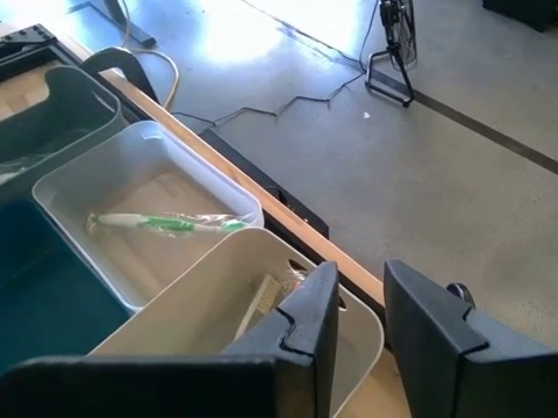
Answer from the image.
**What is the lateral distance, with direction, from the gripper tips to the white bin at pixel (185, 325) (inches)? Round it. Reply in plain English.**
The lateral move that lines the hand up with the white bin at pixel (185, 325) is 5 in to the left.

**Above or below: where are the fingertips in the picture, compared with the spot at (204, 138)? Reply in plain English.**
In the picture, the fingertips are below the spot at (204, 138).

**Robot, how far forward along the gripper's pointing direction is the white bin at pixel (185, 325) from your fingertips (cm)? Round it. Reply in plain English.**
The approach depth from the fingertips to the white bin at pixel (185, 325) is about 14 cm.

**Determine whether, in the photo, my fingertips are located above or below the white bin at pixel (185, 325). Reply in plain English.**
The fingertips appear above the white bin at pixel (185, 325) in the photo.

